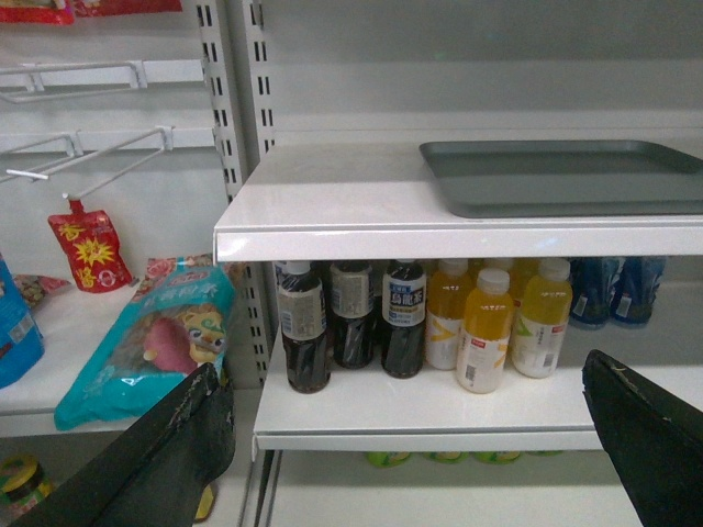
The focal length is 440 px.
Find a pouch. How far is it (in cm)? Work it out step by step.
Position in the image: (91, 247)
Edges: (70, 200), (111, 291)
Apparent span = sqrt((111 - 70)**2 + (291 - 200)**2) = 100 px
Actual span ~ 17.4 cm
Depth = focal length * actual span / apparent span = 440 * 17.4 / 100 = 76.6 cm
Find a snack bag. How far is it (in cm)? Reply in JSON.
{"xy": [155, 342], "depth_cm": 60.9}
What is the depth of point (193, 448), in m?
0.086
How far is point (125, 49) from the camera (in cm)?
66.6
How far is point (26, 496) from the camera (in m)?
0.706
